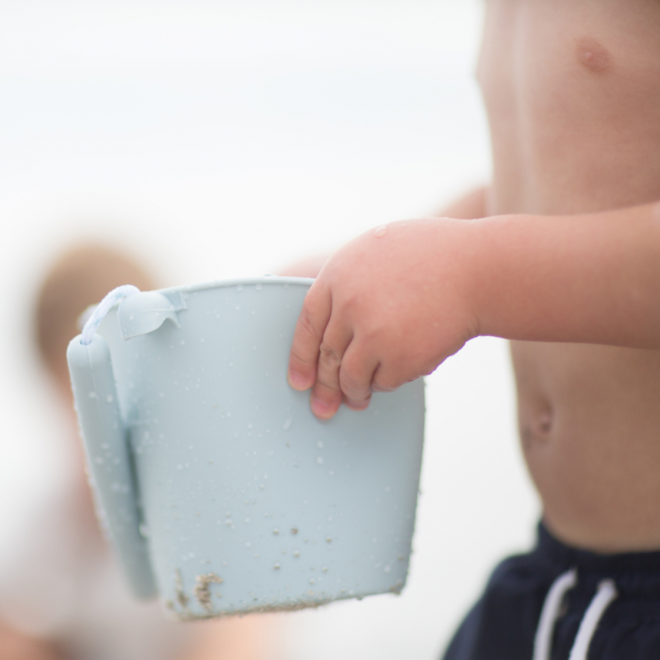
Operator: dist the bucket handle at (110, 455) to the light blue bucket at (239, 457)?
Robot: Somewhere around 5.5 centimeters.
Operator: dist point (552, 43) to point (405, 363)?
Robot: Somewhere around 20.2 centimeters.
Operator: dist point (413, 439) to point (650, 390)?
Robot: Somewhere around 11.8 centimeters.
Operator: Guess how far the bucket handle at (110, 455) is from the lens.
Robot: It's 36.9 centimeters away.
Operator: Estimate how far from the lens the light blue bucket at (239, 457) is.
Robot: That's 36.2 centimeters.
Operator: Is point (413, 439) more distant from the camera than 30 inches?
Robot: no
